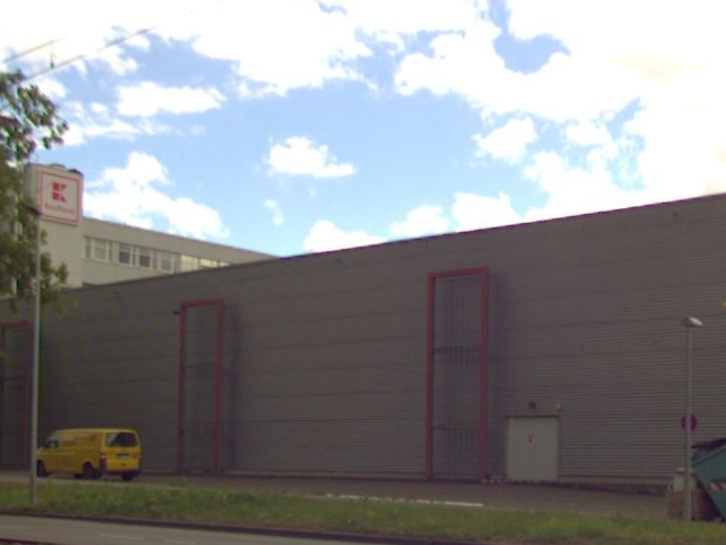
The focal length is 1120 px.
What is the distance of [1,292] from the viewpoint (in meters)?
39.3

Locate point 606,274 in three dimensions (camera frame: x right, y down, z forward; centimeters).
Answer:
(820, 4, 3750)

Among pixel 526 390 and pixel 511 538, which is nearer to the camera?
pixel 511 538

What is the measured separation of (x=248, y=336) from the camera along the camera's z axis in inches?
1939

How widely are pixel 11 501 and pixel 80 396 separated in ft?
81.6

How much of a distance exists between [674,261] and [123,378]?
29150 mm

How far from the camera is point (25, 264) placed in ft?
131

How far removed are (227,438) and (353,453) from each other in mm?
7554

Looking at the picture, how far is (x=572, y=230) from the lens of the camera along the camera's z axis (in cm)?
3867

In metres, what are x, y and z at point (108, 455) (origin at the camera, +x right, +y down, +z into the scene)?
(-9.49, 6.70, 42.42)

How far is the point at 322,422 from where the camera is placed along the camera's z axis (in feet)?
149

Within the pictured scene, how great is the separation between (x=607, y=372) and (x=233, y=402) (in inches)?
737

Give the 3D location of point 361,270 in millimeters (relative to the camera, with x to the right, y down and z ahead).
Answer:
(-1, -18, 45206)

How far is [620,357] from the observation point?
36738 millimetres

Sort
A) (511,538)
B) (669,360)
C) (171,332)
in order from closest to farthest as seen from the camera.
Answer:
(511,538)
(669,360)
(171,332)

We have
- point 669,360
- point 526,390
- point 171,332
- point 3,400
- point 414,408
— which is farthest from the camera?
point 3,400

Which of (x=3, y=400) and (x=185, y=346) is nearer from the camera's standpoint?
(x=185, y=346)

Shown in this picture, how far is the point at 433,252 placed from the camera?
1686 inches

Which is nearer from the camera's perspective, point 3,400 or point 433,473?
point 433,473

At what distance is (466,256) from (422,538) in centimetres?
2218

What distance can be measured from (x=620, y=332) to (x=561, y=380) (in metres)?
2.79

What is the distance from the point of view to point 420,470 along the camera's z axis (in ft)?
137

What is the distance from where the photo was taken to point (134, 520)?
88.2ft
